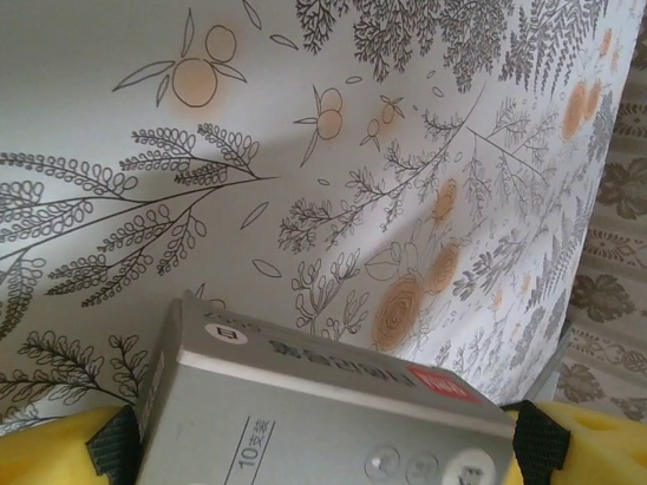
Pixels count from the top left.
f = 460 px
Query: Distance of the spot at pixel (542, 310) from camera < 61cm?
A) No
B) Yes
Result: B
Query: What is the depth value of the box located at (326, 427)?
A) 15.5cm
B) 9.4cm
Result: B
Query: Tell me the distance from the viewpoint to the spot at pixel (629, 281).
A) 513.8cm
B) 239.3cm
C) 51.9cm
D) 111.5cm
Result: C
